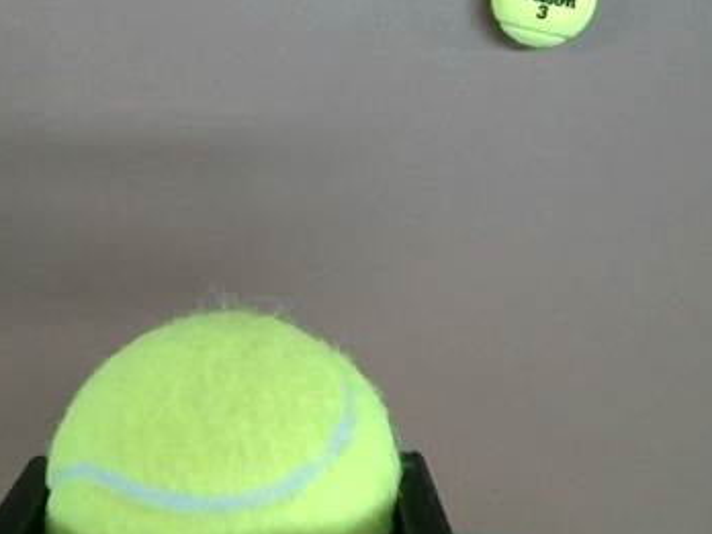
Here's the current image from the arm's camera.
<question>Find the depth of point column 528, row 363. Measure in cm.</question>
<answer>Roughly 65.9 centimetres.</answer>
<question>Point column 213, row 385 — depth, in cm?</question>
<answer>Roughly 13.0 centimetres from the viewpoint.</answer>
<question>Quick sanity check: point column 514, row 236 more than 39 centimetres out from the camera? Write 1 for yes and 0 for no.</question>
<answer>1</answer>
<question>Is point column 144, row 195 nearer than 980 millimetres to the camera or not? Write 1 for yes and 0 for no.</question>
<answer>1</answer>
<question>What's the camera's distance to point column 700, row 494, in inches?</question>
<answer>Estimated at 27.9 inches.</answer>
